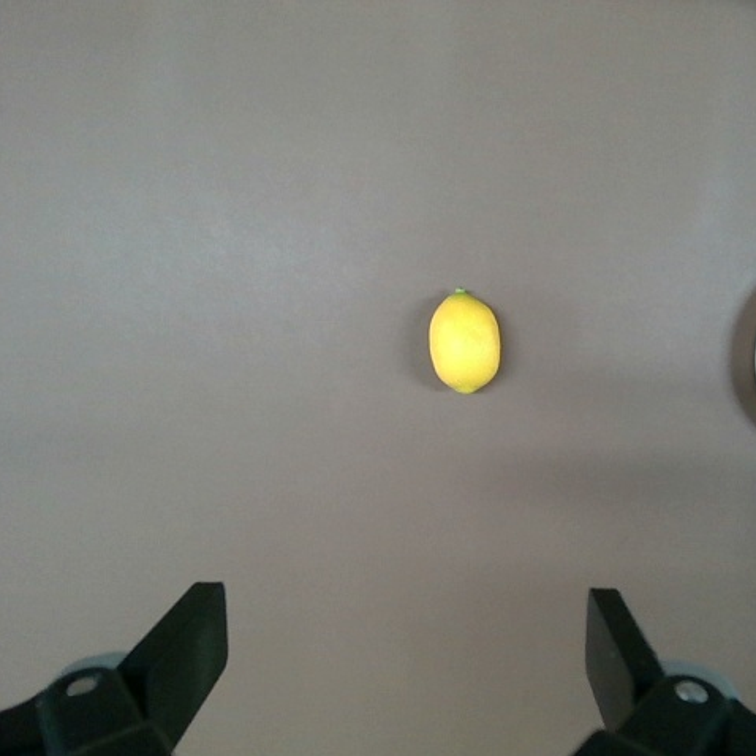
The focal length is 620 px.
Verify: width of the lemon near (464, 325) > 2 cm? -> Yes
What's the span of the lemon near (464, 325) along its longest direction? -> Looks like 9.1 cm.
